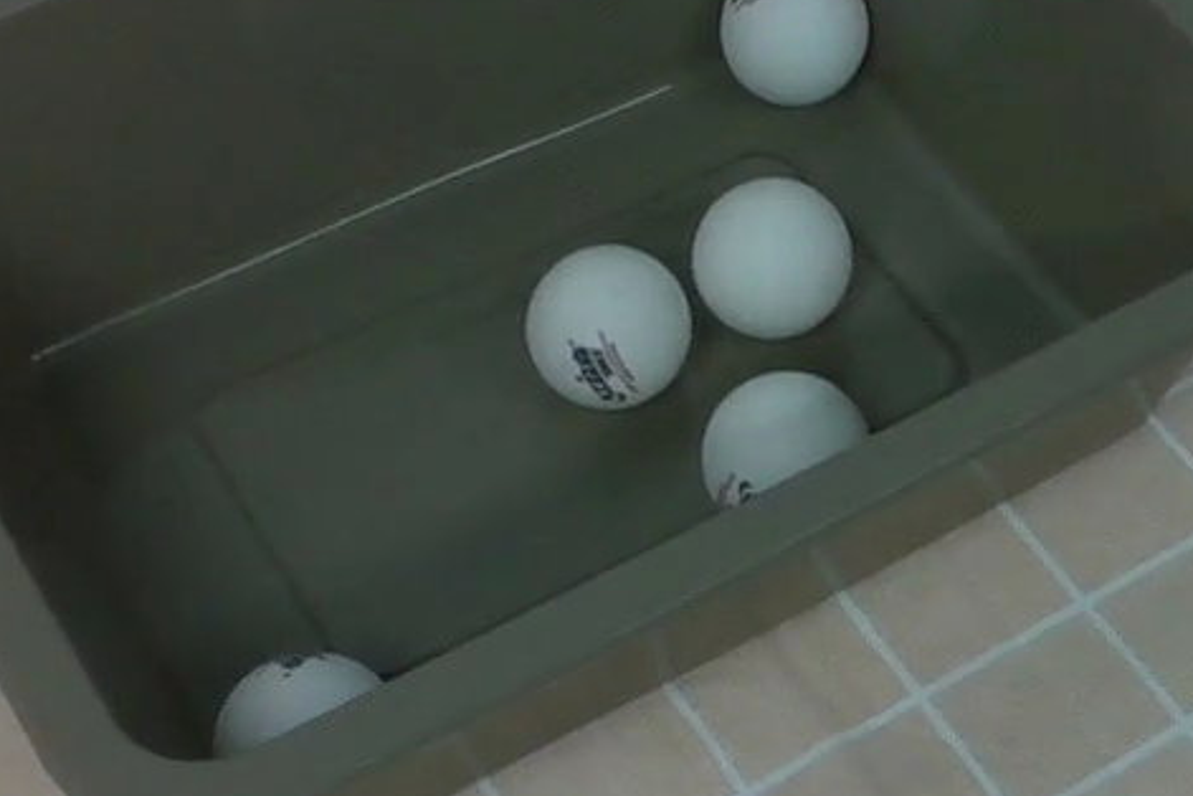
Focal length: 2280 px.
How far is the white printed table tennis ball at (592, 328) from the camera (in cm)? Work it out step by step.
Physical span ≈ 3.9 cm
Endpoints: (525, 328), (690, 328)
Span in pixels = 690 − 525 = 165 px
Depth = focal length × physical span ÷ span in pixels = 2280 × 3.9 ÷ 165 = 53.9 cm
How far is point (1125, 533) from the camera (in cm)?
55.6
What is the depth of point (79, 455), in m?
0.557
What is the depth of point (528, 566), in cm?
54.3
